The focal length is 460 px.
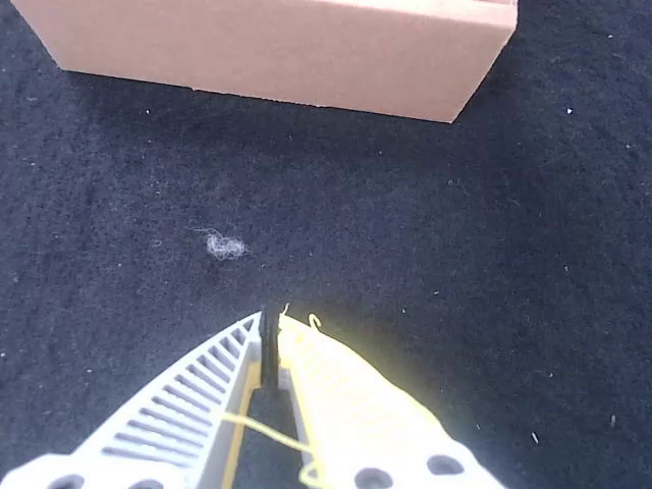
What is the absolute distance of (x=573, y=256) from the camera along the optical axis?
182 millimetres

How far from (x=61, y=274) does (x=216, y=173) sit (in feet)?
0.226

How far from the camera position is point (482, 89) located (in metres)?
0.202

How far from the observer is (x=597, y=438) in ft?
0.536

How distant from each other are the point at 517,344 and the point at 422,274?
1.67 inches

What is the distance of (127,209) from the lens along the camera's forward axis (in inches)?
7.16

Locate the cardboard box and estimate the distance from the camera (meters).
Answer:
(276, 52), 0.171 meters

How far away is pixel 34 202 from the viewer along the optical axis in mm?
180

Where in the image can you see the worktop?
(509, 256)

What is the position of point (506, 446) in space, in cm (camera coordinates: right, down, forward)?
(6.7, 7.3, 16.1)

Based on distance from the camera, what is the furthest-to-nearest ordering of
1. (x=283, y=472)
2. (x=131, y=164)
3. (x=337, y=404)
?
(x=131, y=164) → (x=283, y=472) → (x=337, y=404)

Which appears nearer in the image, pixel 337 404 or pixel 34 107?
pixel 337 404

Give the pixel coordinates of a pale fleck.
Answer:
(226, 246)

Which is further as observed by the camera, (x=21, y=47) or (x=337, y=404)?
(x=21, y=47)

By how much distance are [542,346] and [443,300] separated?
0.039 m

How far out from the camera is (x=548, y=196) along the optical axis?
0.189m

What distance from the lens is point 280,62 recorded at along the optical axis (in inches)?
6.92

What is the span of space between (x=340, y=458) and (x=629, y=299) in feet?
0.505

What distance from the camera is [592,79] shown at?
0.206 m

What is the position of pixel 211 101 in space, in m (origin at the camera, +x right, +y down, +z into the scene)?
(-0.044, -0.058, 0.197)
